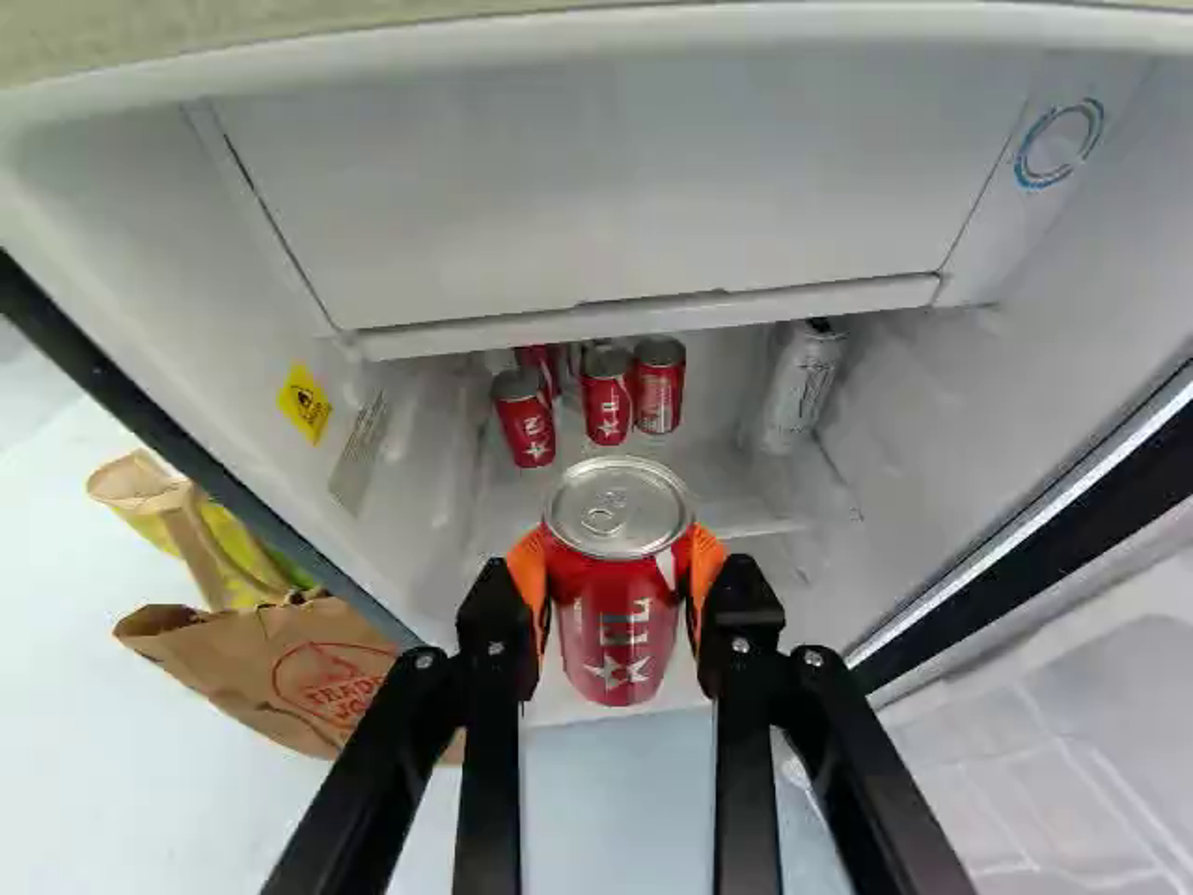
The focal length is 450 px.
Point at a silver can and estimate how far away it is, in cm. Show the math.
Location: (804, 377)
Opposite edges: (772, 378), (829, 397)
Size in pixels = sqrt((829 - 772)^2 + (397 - 378)^2) = 60 px
Actual size: about 5.9 cm
Distance from the camera = focal length * actual size / size in pixels = 450 * 5.9 / 60 = 44.2 cm
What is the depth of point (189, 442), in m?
0.17
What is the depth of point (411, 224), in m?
0.18
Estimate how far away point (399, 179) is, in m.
0.17
